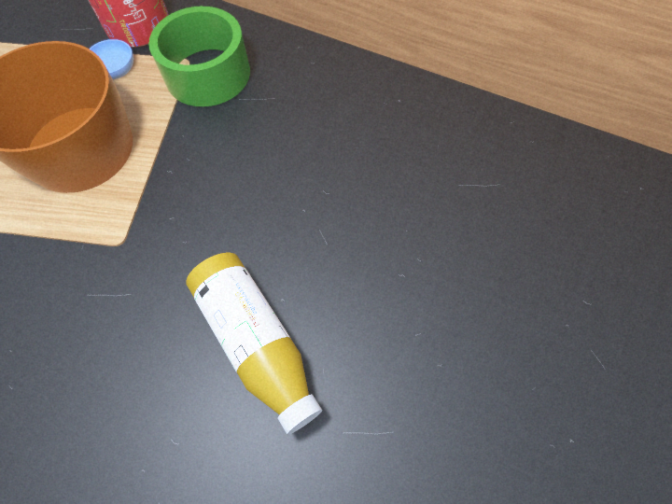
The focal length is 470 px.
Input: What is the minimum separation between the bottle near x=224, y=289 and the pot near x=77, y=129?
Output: 14.9 cm
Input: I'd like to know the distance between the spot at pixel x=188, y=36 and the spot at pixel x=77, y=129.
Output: 19.0 cm
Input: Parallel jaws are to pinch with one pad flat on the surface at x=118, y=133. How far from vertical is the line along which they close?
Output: 82°
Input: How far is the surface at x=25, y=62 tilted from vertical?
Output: 4°
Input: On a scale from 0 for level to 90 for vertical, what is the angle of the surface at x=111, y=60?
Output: 0°
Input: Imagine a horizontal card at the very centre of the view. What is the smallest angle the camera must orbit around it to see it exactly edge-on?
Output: 64°
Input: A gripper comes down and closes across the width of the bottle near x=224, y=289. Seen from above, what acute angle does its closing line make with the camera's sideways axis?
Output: 31°
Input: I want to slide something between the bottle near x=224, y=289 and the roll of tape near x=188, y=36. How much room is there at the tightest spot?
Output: 19.3 cm
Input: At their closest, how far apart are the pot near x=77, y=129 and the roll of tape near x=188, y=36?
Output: 4.7 cm
